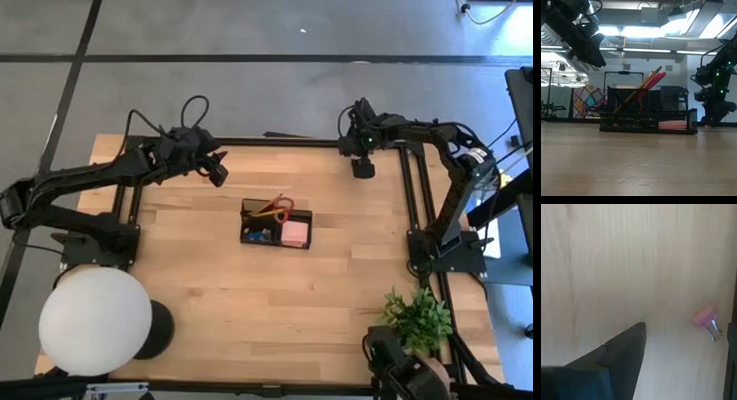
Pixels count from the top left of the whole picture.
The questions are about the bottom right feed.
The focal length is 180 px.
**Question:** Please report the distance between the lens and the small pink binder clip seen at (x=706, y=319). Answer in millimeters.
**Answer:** 104 mm

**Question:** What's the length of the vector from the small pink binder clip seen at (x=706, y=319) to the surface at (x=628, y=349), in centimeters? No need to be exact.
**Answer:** 6 cm

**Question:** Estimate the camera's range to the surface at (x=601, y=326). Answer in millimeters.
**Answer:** 106 mm

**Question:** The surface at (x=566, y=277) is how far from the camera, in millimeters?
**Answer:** 99 mm

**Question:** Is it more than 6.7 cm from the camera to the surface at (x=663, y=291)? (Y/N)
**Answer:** Y

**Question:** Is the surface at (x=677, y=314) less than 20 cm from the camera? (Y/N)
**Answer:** Y

